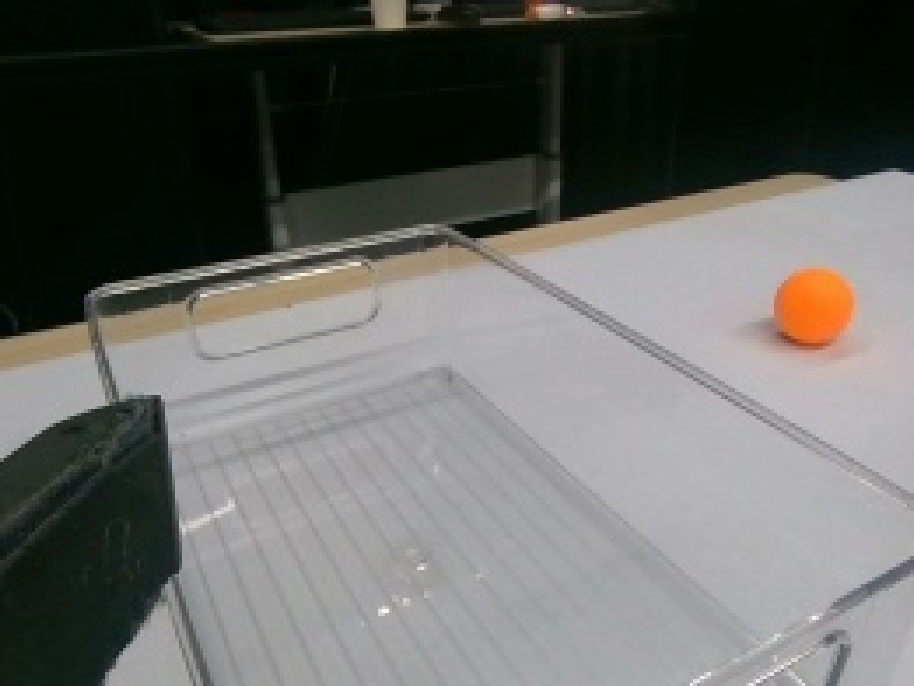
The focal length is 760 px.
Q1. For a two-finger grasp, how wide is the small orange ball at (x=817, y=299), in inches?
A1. about 1.6 inches

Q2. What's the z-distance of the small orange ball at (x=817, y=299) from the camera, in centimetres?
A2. about 39.6 centimetres

